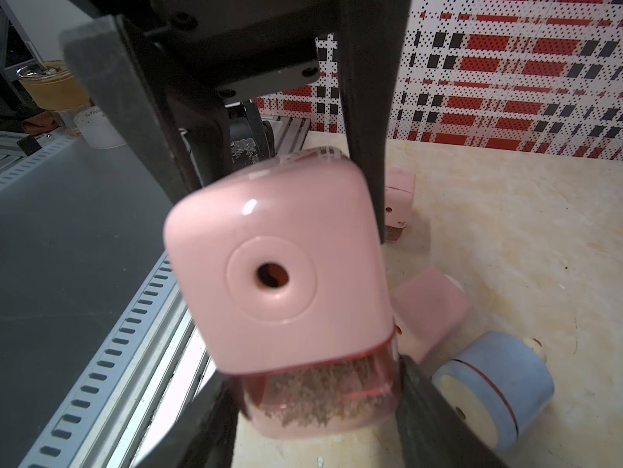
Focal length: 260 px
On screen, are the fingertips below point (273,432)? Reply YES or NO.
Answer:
NO
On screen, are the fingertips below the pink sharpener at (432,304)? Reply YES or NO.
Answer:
YES
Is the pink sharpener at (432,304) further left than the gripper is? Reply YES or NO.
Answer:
NO
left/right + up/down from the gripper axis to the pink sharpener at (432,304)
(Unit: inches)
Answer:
right: 4.0 in, then down: 2.8 in
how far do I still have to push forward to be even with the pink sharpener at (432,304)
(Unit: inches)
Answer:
4.7 in
